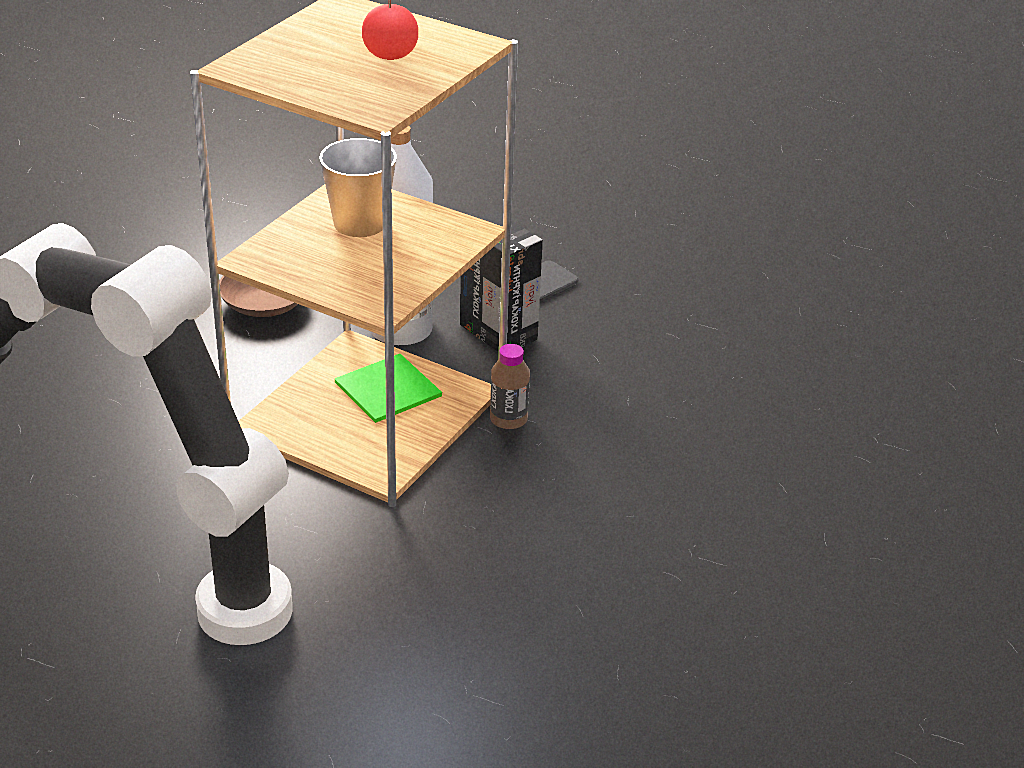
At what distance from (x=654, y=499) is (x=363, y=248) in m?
0.468

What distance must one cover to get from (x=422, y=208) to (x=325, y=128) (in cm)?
75.1

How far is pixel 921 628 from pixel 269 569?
2.414 ft

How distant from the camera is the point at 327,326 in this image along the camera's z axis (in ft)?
7.303

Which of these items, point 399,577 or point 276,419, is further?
point 276,419

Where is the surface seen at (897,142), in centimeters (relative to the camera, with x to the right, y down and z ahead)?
(65.4, -41.0, 270.8)

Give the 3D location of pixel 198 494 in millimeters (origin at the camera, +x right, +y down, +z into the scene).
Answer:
(-321, 113, 1633)

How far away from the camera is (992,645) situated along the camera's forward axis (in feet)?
5.838

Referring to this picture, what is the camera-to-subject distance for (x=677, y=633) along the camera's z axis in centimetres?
177.8

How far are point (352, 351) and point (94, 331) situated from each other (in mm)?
362

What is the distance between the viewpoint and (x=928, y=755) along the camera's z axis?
1.652 meters

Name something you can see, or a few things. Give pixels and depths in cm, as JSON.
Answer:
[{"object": "cup", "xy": [355, 185], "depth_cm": 187.5}, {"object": "box", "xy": [487, 289], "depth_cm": 215.1}]

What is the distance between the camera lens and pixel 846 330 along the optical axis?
225.9 centimetres

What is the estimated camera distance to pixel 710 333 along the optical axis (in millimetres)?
2243

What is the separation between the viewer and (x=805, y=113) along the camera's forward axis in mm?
2782

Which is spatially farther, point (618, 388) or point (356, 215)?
point (618, 388)

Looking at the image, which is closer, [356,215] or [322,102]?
[322,102]

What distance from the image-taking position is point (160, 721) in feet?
5.428
